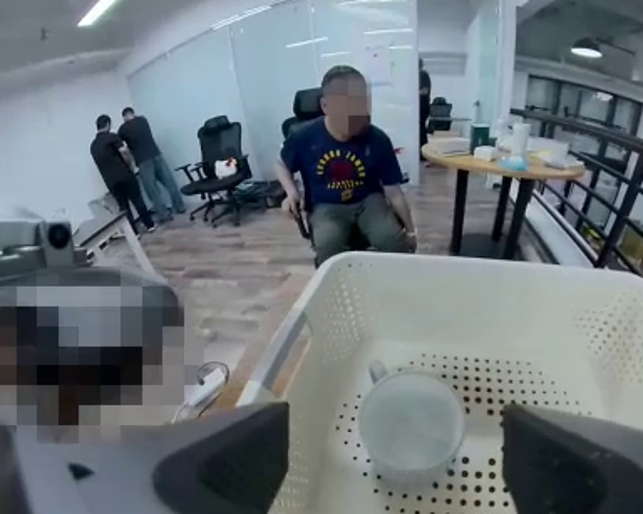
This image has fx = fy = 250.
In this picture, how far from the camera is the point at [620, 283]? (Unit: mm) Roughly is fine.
Around 141 mm.

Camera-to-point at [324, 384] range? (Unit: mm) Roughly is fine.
Around 241 mm.

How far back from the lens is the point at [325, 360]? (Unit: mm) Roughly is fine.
Around 247 mm.

